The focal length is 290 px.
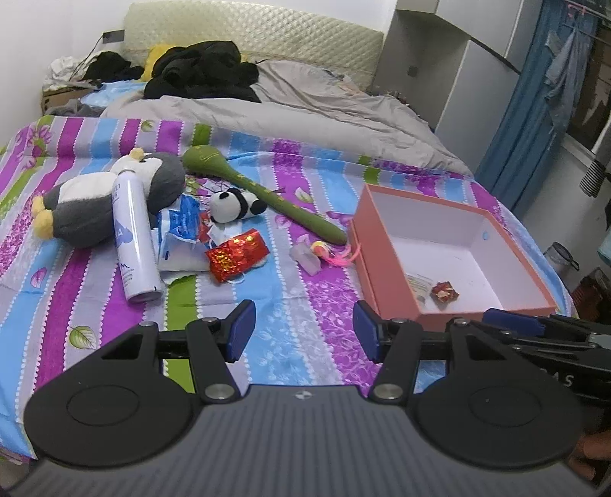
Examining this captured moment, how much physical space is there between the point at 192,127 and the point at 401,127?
2.796 feet

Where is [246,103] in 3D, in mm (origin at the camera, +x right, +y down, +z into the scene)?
(-190, -448, 846)

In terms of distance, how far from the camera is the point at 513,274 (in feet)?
1.59

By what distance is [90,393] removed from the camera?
46 mm

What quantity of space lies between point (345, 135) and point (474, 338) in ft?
2.65

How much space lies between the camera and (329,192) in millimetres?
687

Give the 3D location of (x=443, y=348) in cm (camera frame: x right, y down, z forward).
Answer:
(4.9, 3.8, 8.7)

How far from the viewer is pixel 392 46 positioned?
5.732 feet

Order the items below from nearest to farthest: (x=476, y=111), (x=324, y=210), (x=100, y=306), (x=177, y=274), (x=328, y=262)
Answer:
(x=100, y=306), (x=177, y=274), (x=328, y=262), (x=324, y=210), (x=476, y=111)

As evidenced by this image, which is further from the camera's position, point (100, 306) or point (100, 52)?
point (100, 52)

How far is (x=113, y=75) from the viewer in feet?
4.00

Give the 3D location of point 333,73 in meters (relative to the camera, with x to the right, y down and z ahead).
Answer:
(0.148, -0.856, 1.289)

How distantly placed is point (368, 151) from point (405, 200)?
0.32 m

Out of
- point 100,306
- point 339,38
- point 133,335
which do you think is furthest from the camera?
point 339,38

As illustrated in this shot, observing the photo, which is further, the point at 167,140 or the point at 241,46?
the point at 241,46

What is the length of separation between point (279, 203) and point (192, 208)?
18.9cm

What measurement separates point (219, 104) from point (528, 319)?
0.93 metres

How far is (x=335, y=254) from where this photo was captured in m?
0.53

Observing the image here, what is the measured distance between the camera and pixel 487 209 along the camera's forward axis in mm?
815

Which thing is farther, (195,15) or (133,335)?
(195,15)

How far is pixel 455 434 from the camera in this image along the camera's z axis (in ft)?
0.13

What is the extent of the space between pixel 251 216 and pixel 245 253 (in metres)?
0.13

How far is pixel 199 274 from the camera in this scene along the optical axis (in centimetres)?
43.1
